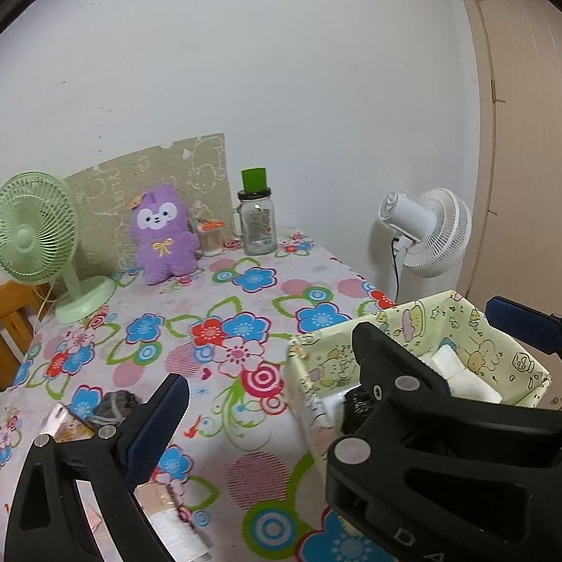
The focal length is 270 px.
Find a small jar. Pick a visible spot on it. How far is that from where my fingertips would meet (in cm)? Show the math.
Where the fingertips would meet: at (291, 371), depth ≈ 13.1 cm
Small jar: at (256, 209), depth ≈ 52.1 cm
Forward = object depth − fingertip depth = 52.1 − 13.1 = 39.0 cm
Right of the fingertips ≈ -7.2 cm
Down from the fingertips ≈ -22.4 cm
Total distance = √(forward² + right² + down²) = √(39.0² + (-7.2)² + (-22.4)²) = 45.5 cm
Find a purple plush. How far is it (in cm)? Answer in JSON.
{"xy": [160, 233], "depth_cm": 48.4}
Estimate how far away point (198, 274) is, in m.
0.53
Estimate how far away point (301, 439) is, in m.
0.23
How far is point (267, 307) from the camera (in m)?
0.41
